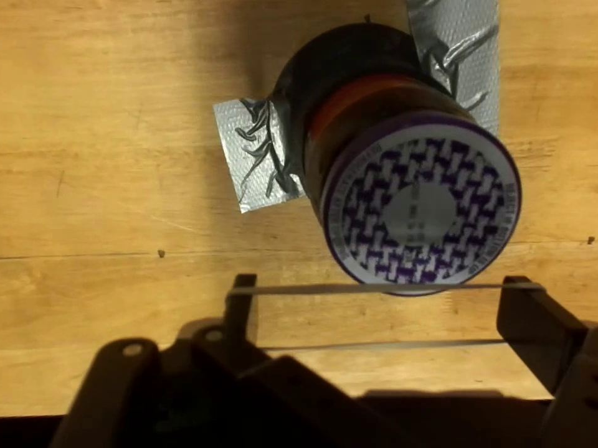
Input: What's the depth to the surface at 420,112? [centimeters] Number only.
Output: 14
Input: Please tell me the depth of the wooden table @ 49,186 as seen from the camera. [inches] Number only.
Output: 11
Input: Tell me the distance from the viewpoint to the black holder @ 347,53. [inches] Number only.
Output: 9
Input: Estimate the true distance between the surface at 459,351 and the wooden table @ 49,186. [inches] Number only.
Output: 12
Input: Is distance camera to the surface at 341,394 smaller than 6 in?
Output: Yes
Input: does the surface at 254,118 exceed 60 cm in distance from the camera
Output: No
